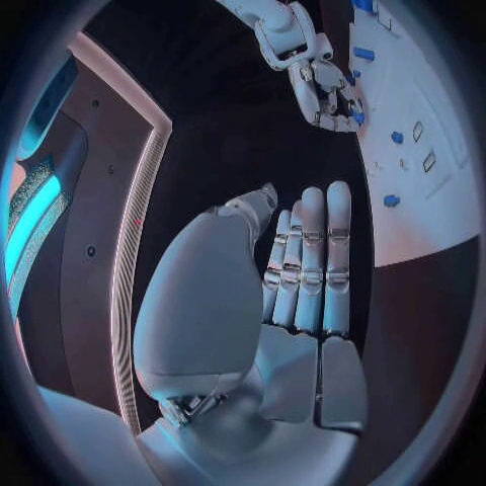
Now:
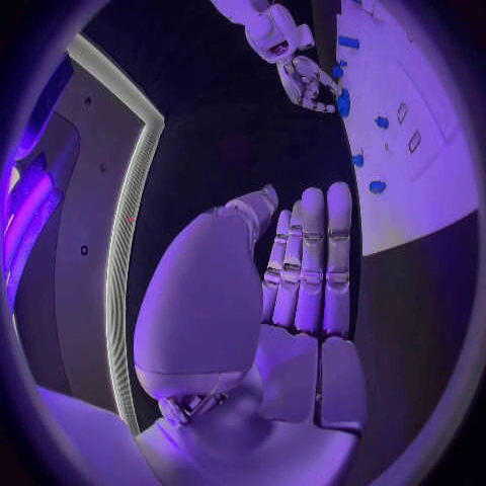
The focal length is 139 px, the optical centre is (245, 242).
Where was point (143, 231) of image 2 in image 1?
[150, 234]
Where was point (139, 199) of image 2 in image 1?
[147, 201]
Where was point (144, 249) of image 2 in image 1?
[151, 252]
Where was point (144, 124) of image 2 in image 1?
[152, 127]
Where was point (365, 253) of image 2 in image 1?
[377, 264]
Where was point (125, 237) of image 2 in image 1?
[132, 239]
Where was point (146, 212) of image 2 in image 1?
[153, 215]
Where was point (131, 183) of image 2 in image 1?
[138, 186]
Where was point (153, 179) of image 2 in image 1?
[161, 183]
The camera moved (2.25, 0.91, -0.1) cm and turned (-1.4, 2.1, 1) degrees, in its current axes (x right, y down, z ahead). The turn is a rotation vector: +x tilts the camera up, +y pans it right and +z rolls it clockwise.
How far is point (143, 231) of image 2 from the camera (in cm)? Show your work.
Same point in image 1: (150, 234)
Lens distortion: too large to triangulate
Depth by eye ≈ 93.7 cm
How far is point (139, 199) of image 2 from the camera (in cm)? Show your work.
Same point in image 1: (147, 201)
Lens distortion: too large to triangulate
Depth by eye ≈ 102.0 cm
